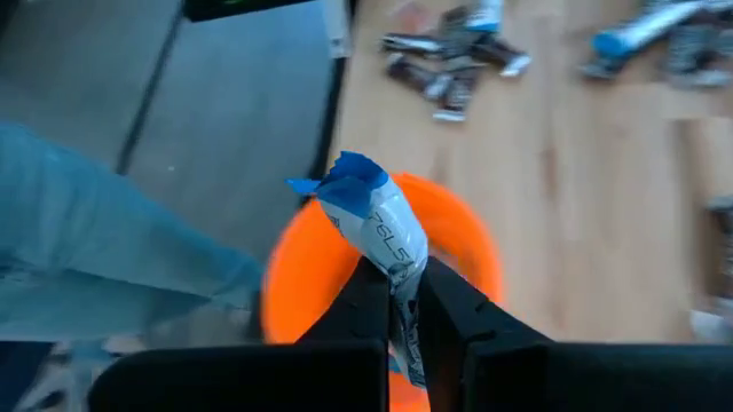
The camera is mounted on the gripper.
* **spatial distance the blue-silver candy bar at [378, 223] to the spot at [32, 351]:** 52.4 inches
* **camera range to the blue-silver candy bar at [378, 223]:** 3.3 inches
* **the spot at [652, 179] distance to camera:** 12.1 inches
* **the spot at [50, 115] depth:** 77.8 inches
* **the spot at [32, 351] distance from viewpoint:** 38.7 inches
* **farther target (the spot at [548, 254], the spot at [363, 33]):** the spot at [363, 33]
